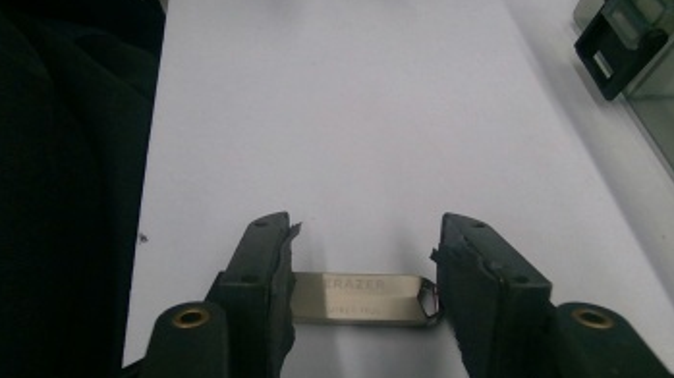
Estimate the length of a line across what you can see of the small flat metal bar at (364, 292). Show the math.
Actual size: about 1.1 cm
Opposite edges: (364, 323), (365, 275)
Size in pixels = sqrt((365 - 364)^2 + (323 - 275)^2) = 48 px
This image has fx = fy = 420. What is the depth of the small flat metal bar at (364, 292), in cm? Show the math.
Distance from the camera = focal length * actual size / size in pixels = 420 * 1.1 / 48 = 9.6 cm
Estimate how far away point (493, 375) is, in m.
0.068
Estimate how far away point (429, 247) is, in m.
0.117
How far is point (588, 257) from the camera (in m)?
0.116
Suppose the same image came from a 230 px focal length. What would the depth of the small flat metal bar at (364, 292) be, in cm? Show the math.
Distance from the camera = focal length * actual size / size in pixels = 230 * 1.1 / 48 = 5.3 cm
